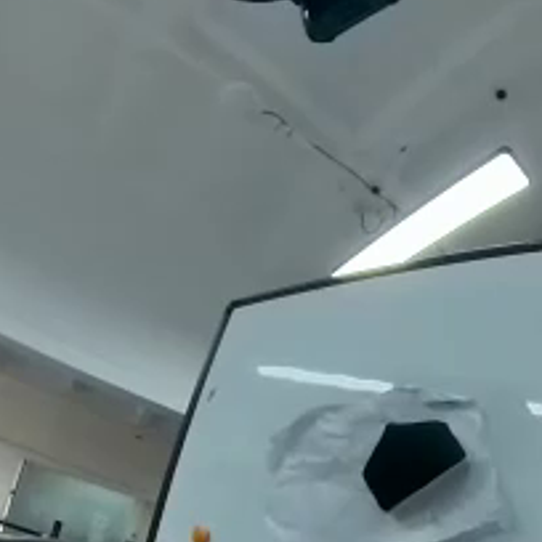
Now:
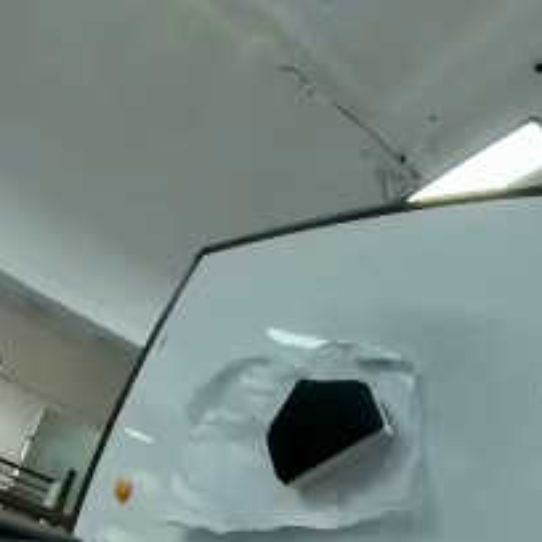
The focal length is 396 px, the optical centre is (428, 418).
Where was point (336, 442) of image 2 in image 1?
[427, 472]
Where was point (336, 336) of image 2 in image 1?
[401, 381]
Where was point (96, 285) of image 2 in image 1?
[82, 334]
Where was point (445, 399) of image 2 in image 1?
[508, 429]
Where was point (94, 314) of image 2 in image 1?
[77, 361]
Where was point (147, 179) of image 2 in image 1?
[127, 225]
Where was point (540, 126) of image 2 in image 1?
[511, 155]
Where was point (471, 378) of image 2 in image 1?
[526, 410]
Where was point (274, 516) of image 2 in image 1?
[379, 540]
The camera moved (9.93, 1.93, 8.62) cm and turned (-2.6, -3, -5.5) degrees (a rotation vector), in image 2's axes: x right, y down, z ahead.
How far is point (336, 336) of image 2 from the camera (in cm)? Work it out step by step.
Same point in image 1: (401, 381)
Lens distortion: small
Corrected for the turn = (401, 381) rotated by (2.6, 3, 5.5) degrees = (426, 361)
Shift in x = 426 - 336 = 90 px
Pixels from centre = 426 - 428 = -2 px
Depth = (focal length · move right - pixels from centre · move ahead) / shift = (396 · 9.93 - (-2) · 8.62) / 90 = (3932.28 - (-17.24)) / 90 = 3949.52 / 90 = 43.9 cm
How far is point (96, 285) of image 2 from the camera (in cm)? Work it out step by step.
Same point in image 1: (82, 334)
Lens distortion: too large to triangulate
Depth by eye ≈ 222.5 cm
